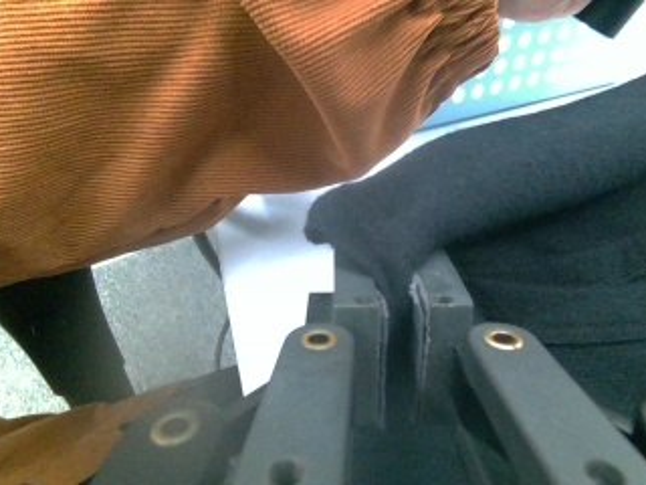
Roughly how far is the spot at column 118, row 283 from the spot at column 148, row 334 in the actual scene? 21.3 cm
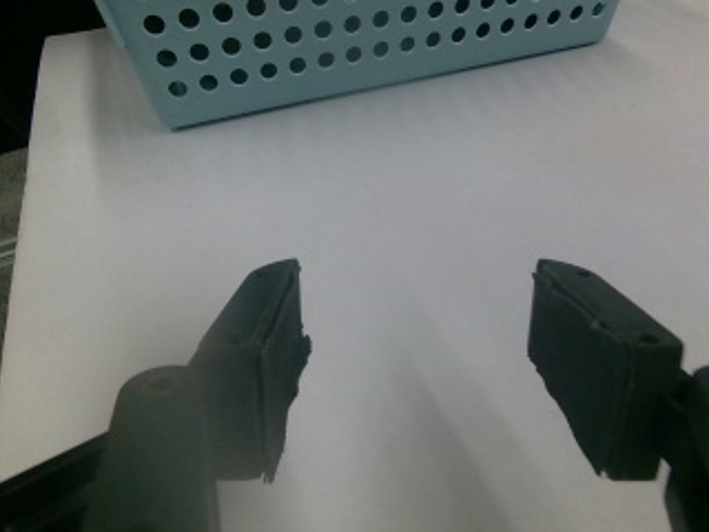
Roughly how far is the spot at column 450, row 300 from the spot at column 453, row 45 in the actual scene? 16.1 cm
